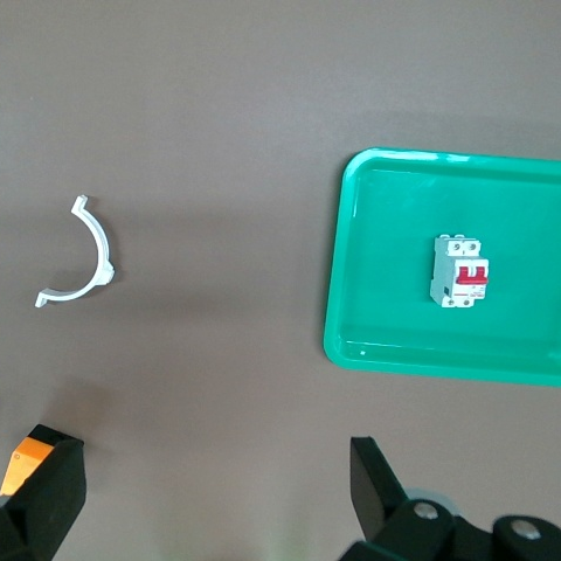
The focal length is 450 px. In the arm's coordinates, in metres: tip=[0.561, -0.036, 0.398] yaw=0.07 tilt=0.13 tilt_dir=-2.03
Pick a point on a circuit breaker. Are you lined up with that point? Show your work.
Circuit breaker: pixel (461, 269)
Going straight down, the gripper lands at: (256, 255)
Gap right in the image ≈ 0.220 m
Gap up in the image ≈ -0.003 m
Image right, in the arm's axes = (cos(yaw), sin(yaw)) = (cos(0.07), sin(0.07)) = (0.998, 0.070)
Image up, in the arm's axes = (-sin(yaw), cos(yaw)) = (-0.070, 0.998)
Move = gap right · image right + gap up · image up = 0.220 · (0.998, 0.070) + (-0.003) · (-0.070, 0.998) = (0.220, 0.012) m
Target = tip + move = (0.561, -0.036) + (0.220, 0.012) = (0.781, -0.024) m
Distance to move = √(0.220² + 0.012²) = 0.220 m
Lined up (within 0.02 m)? 0.220 ≥ 0.02, so no
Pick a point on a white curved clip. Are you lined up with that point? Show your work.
White curved clip: pixel (105, 271)
Going straight down, the gripper lands at: (256, 255)
Gap right in the image ≈ -0.184 m
Gap up in the image ≈ -0.016 m
Image right, in the arm's axes = (cos(yaw), sin(yaw)) = (cos(0.07), sin(0.07)) = (0.998, 0.070)
Image up, in the arm's axes = (-sin(yaw), cos(yaw)) = (-0.070, 0.998)
Move = gap right · image right + gap up · image up = -0.184 · (0.998, 0.070) + (-0.016) · (-0.070, 0.998) = (-0.183, -0.029) m
Target = tip + move = (0.561, -0.036) + (-0.183, -0.029) = (0.378, -0.065) m
Distance to move = √((-0.183)² + (-0.029)²) = 0.185 m
Lined up (within 0.02 m)? 0.185 ≥ 0.02, so no
